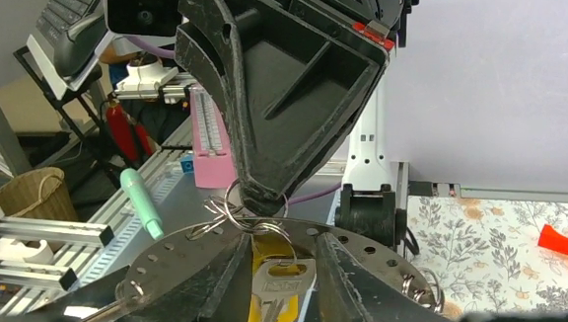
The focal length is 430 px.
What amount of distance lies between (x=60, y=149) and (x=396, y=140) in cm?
237.0

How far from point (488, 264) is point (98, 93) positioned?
247.8cm

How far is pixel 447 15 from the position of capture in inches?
27.32

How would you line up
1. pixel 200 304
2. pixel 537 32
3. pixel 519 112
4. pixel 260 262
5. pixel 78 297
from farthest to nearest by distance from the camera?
pixel 519 112 > pixel 537 32 > pixel 78 297 > pixel 260 262 > pixel 200 304

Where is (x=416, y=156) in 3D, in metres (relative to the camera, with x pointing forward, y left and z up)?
(0.834, -0.259, 0.008)

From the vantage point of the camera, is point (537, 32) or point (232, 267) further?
point (537, 32)

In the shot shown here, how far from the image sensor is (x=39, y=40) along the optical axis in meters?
0.751

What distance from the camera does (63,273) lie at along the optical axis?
66.0 cm

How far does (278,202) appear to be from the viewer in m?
0.148

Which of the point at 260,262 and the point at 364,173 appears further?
the point at 364,173

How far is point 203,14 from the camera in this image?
0.648ft

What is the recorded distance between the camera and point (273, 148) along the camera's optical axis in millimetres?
156

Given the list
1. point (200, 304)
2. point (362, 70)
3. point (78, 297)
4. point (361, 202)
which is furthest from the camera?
point (78, 297)

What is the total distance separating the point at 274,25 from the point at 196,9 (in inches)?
1.48

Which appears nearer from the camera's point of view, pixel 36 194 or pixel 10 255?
pixel 10 255

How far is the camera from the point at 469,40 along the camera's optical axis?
702 mm

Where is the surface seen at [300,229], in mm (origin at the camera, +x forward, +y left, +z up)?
(154, -6, -25)

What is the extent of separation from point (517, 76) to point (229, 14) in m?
0.671

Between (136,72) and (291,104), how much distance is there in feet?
4.362

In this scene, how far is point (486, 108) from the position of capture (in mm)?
750

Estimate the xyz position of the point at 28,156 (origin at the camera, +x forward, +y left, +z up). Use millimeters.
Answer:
(2486, 1494, 25)

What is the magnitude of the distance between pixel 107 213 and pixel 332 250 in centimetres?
79.5

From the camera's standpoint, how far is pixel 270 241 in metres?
0.154
